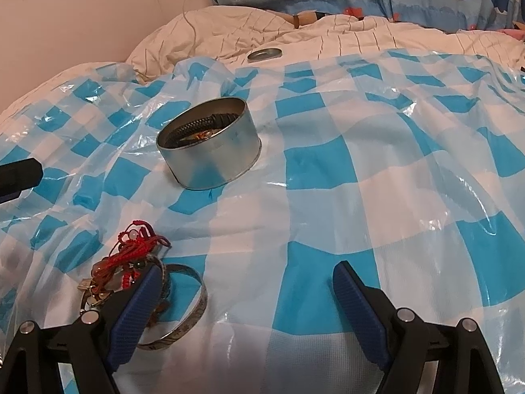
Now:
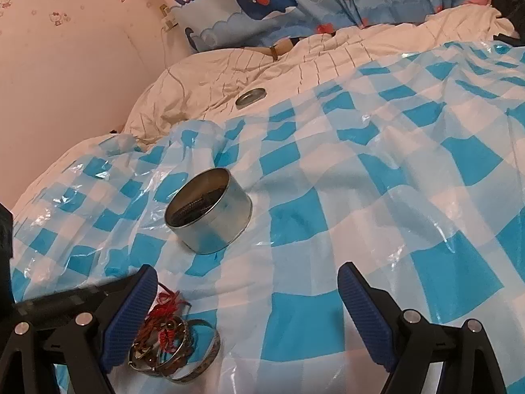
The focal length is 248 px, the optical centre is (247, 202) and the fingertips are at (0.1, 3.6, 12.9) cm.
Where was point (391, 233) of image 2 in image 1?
[433, 198]
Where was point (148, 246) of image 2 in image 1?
[129, 173]
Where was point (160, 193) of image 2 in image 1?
[154, 119]
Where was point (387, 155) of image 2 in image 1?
[422, 126]
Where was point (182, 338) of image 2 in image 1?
[156, 287]
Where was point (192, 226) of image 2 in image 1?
[189, 150]
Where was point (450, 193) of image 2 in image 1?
[486, 177]
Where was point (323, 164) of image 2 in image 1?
[356, 113]
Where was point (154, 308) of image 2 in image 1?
[123, 244]
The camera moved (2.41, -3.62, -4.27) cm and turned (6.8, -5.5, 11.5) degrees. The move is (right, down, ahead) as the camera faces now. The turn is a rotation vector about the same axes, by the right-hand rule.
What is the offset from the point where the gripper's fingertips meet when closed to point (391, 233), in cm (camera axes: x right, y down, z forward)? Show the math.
Same point in image 1: (433, 198)
Lens distortion: too large to triangulate
Depth by eye ≈ 15.6 cm
Right of the camera ≈ 10.4 cm
Down from the camera ≈ 2.3 cm
From the fingertips = (right, down, depth) - fingertips = (10.4, 2.3, 15.6) - (0.1, 3.6, 12.9) = (10.3, -1.3, 2.7) cm
Would the fingertips close on that exact spot? no
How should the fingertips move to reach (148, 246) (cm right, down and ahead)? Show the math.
Same point in image 1: (129, 173)
Lens distortion: too large to triangulate
Depth by eye ≈ 30.8 cm
Right of the camera ≈ -13.3 cm
Down from the camera ≈ 5.9 cm
From the fingertips = (right, down, depth) - fingertips = (-13.3, 5.9, 30.8) - (0.1, 3.6, 12.9) = (-13.4, 2.3, 17.9) cm
Would the fingertips close on that exact spot? no
